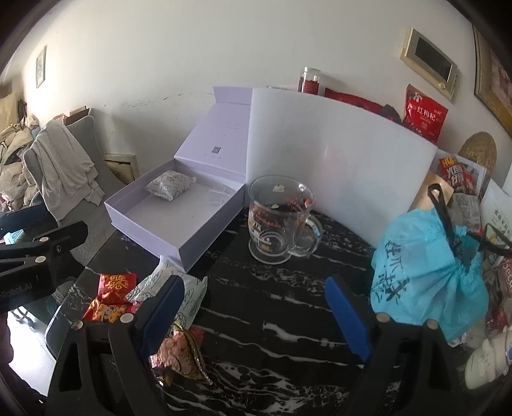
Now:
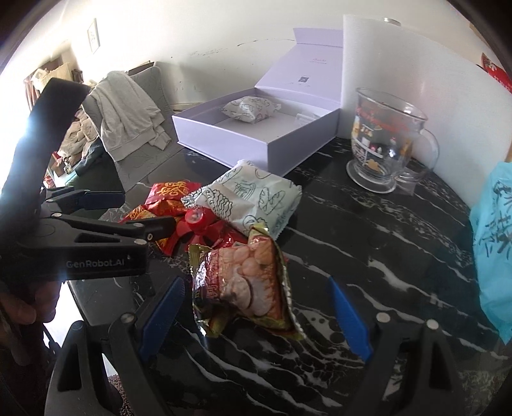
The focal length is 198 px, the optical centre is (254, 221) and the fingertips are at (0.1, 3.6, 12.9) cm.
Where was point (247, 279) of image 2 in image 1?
[176, 357]
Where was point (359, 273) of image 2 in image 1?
[256, 335]
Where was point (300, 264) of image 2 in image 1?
[213, 334]
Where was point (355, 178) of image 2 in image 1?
[255, 254]
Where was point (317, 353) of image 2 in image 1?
[233, 388]
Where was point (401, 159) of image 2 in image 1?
[293, 234]
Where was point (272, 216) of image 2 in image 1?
[187, 308]
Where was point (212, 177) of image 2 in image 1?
[143, 265]
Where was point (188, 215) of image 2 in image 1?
[133, 309]
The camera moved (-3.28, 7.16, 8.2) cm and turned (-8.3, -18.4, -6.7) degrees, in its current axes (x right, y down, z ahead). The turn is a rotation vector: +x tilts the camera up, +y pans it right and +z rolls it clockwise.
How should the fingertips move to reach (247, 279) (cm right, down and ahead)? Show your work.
Same point in image 1: (176, 357)
Lens distortion: too large to triangulate
Estimated depth ≈ 10.2 cm
Right of the camera = (x - centre x) · depth / focal length = (247 - 254) · 10.2 / 198 = -0.4 cm
Down from the camera = (y - centre y) · depth / focal length = (279 - 221) · 10.2 / 198 = 3.0 cm
Offset = (right, down, depth) - fingertips = (-0.4, 3.0, 10.2) - (0.1, 3.6, 12.9) = (-0.5, -0.6, -2.7) cm
Between the fingers? maybe
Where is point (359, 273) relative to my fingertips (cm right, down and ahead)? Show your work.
Same point in image 1: (256, 335)
Lens distortion: too large to triangulate
Estimated depth ≈ 15.7 cm
Right of the camera ≈ 9.6 cm
Down from the camera ≈ 4.7 cm
Offset = (right, down, depth) - fingertips = (9.6, 4.7, 15.7) - (0.1, 3.6, 12.9) = (9.5, 1.1, 2.8) cm
Between the fingers? no
